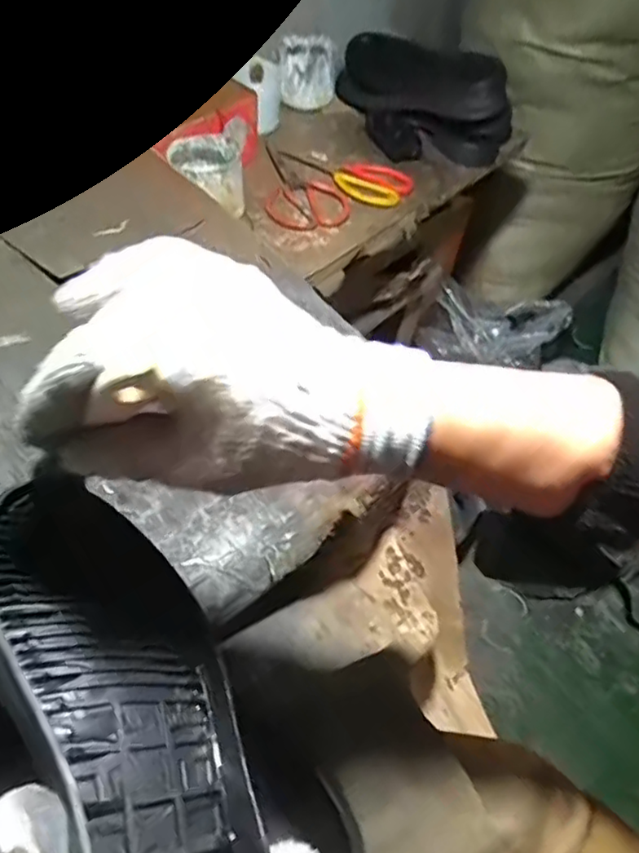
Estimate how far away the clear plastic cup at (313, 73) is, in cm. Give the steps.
Opposite edges: (310, 35), (310, 111)
Actual size across the view ≈ 12.4 cm
Size in the image = 111 - 35 = 76 px
Focal length ≈ 630 px
Depth = focal length × actual size / size in the image = 630 × 12.4 / 76 = 102.8 cm
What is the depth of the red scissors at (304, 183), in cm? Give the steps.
Opposite edges: (266, 143), (347, 221)
Actual size across the view ≈ 15.4 cm
Size in the image = √((347 - 266)² + (221 - 143)²) = 112 px
Depth = focal length × actual size / size in the image = 630 × 15.4 / 112 = 86.6 cm
